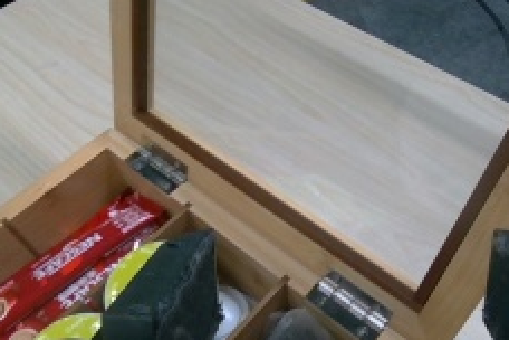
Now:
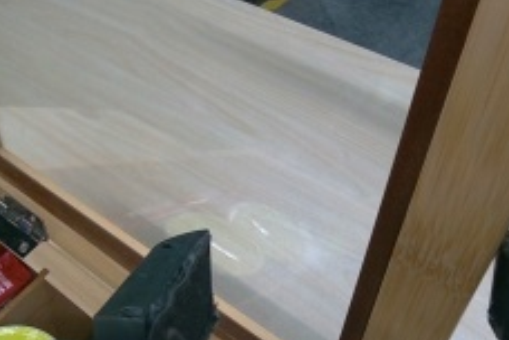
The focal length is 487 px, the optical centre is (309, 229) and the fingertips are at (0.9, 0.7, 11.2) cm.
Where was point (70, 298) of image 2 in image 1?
[210, 225]
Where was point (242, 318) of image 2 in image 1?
[354, 244]
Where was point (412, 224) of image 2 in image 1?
out of view
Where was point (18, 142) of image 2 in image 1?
[163, 105]
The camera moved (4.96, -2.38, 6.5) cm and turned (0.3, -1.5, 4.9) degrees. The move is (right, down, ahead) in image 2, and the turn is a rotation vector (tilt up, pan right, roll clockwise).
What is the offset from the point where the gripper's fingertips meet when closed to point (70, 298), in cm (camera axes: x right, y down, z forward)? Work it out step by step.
Same point in image 1: (210, 225)
Lens distortion: small
Without the rotation = (210, 225) rotated by (-0.3, 1.5, -4.9) degrees = (223, 235)
Shift in x = 223 - 70 = 153 px
Pixels from centre = 223 - 309 = -86 px
Depth = (focal length * move right - pixels from centre * move ahead) / shift = (487 * 4.96 - (-86) * 6.5) / 153 = (2415.52 - (-559)) / 153 = 2974.52 / 153 = 19.4 cm
Right of the camera = (x - centre x) * depth / focal length = (70 - 309) * 19.4 / 487 = -9.5 cm
Down from the camera = (y - centre y) * depth / focal length = (298 - 229) * 19.4 / 487 = 2.7 cm
From the fingertips = (right, down, depth) - fingertips = (-9.5, 2.7, 19.4) - (0.9, 0.7, 11.2) = (-10.4, 2.0, 8.2) cm
Between the fingers? no
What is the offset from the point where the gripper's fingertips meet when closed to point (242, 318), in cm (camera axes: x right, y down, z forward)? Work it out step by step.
Same point in image 1: (354, 244)
Lens distortion: small
Without the rotation = (354, 244) rotated by (-0.3, 1.5, -4.9) degrees = (368, 242)
Shift in x = 368 - 242 = 126 px
Pixels from centre = 368 - 309 = 59 px
Depth = (focal length * move right - pixels from centre * move ahead) / shift = (487 * 4.96 - 59 * 6.5) / 126 = (2415.52 - 383.5) / 126 = 2032.02 / 126 = 16.1 cm
Right of the camera = (x - centre x) * depth / focal length = (242 - 309) * 16.1 / 487 = -2.2 cm
Down from the camera = (y - centre y) * depth / focal length = (318 - 229) * 16.1 / 487 = 2.9 cm
From the fingertips = (right, down, depth) - fingertips = (-2.2, 2.9, 16.1) - (0.9, 0.7, 11.2) = (-3.1, 2.2, 4.9) cm
Between the fingers? no
